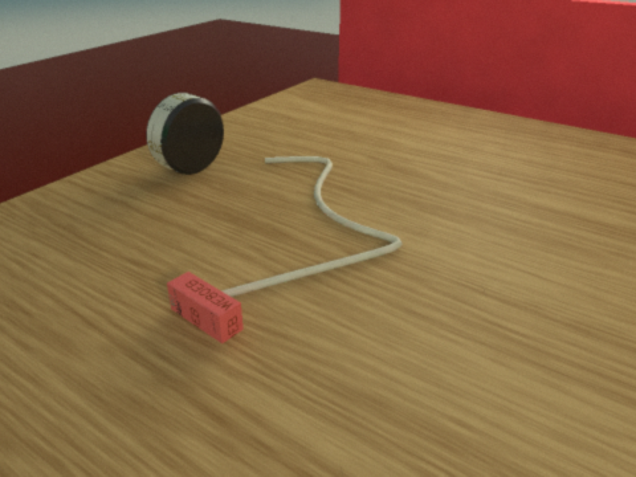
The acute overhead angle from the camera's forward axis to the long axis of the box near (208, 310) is 49 deg.
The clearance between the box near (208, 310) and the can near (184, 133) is 8 inches.
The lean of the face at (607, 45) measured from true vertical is 0 deg.
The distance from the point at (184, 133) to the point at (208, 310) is 11 inches.
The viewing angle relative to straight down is 59 deg.
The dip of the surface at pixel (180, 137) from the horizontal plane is 90 deg.
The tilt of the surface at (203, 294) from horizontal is 1 deg.
